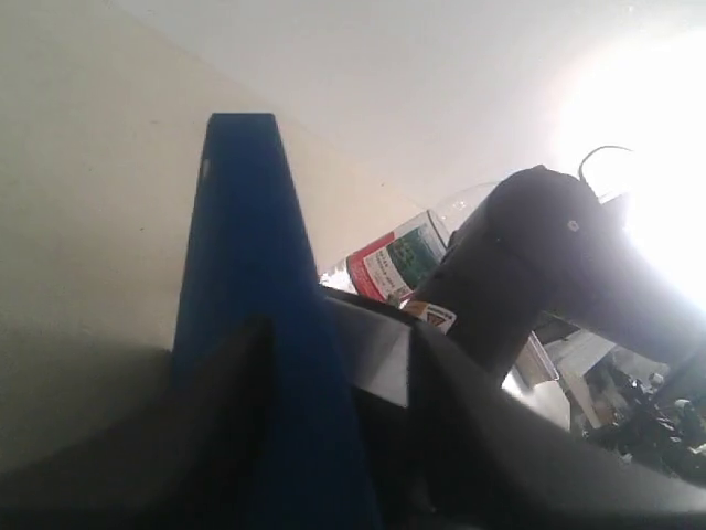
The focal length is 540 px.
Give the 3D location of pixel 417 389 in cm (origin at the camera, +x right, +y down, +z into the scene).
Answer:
(1.4, 3.0, 11.1)

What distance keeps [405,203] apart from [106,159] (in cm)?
58.8

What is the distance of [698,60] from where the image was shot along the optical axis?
0.805m

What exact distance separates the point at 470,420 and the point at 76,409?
0.196 meters

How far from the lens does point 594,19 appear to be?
671 mm

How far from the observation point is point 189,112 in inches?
17.55

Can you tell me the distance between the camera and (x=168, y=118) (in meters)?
0.411

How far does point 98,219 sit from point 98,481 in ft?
0.853

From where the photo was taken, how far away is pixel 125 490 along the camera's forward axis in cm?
5.4

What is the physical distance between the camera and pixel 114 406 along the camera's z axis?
237 millimetres

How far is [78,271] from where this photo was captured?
259 millimetres

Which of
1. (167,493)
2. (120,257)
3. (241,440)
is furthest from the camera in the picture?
(120,257)

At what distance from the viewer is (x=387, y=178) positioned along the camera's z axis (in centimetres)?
81.0

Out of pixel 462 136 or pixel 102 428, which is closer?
pixel 102 428

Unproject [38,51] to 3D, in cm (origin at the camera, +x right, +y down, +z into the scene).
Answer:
(-18.1, -11.0, 31.8)

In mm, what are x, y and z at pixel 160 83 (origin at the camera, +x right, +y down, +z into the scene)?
(-150, -123, 430)

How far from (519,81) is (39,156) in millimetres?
611

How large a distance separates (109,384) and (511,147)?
72.7 cm

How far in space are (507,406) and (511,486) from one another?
23 millimetres

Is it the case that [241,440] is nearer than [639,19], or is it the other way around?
[241,440]

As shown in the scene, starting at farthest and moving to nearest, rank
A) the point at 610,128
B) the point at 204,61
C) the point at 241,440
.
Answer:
the point at 610,128 > the point at 204,61 > the point at 241,440

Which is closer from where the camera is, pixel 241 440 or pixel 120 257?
pixel 241 440

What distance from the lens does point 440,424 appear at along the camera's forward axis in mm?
94
